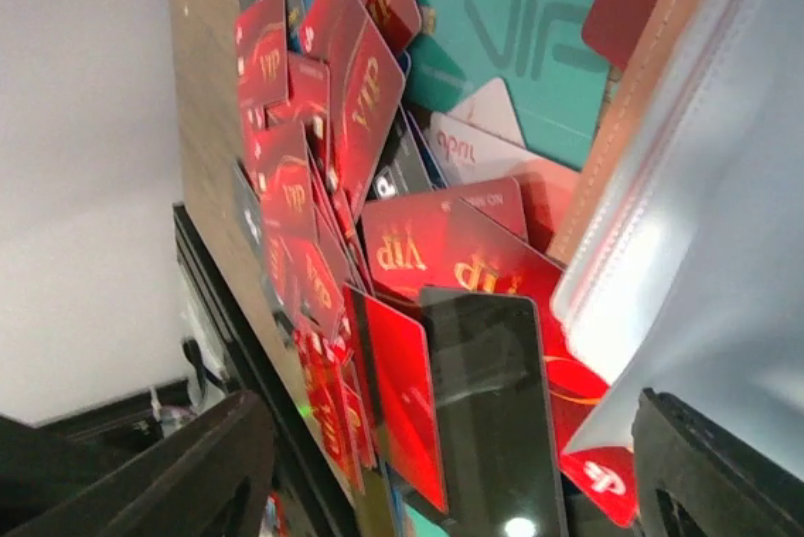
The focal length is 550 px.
Scanning the photo from left to right, which object comes up first: the red card located at [259, 30] or the teal card located at [506, 2]? the red card
Flicking between left and right images of a stereo camera here, which would appear to jump less: the teal card located at [506, 2] or the red card located at [259, 30]? the red card
Splitting the photo down the middle, which half would be safe to throw away if the red card located at [259, 30] is needed, right or left? right
